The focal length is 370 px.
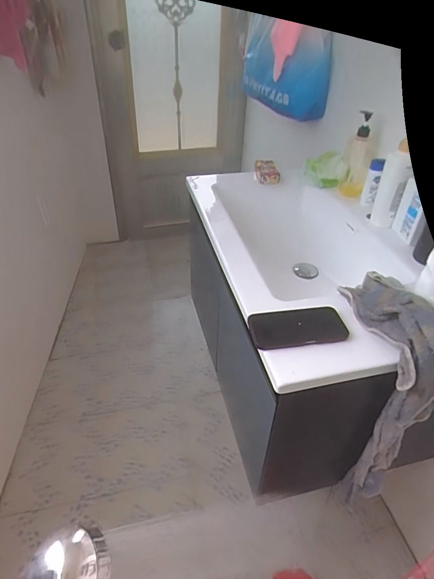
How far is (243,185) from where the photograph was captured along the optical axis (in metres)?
1.122

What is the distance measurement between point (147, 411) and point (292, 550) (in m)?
0.674

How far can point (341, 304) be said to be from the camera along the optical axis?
0.706m

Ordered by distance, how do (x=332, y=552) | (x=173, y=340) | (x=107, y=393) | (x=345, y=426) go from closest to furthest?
(x=345, y=426) → (x=332, y=552) → (x=107, y=393) → (x=173, y=340)

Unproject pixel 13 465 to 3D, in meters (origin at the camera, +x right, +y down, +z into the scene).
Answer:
(-0.694, 0.599, 1.270)

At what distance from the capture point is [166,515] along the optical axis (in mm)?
1184

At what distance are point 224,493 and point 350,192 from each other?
103.2cm

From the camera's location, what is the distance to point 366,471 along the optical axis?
80.3 cm

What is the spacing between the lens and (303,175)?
1.113 m

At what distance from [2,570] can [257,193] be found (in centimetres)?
131.3

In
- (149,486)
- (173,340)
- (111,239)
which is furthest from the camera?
(111,239)

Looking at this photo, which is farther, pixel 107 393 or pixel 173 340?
pixel 173 340

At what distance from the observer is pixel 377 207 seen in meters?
0.937

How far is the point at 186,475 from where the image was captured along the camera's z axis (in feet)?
4.176

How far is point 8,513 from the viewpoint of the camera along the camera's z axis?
3.829 feet

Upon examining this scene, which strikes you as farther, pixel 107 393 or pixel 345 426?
pixel 107 393

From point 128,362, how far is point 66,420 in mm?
336

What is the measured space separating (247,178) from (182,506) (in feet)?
3.471

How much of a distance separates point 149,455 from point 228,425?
1.007 feet

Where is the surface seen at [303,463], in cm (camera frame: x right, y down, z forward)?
(19.1, 38.3, 82.3)

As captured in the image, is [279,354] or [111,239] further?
[111,239]

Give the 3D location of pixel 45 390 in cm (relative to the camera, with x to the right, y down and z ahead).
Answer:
(-68.3, 40.1, 148.4)

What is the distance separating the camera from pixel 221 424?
1416 millimetres
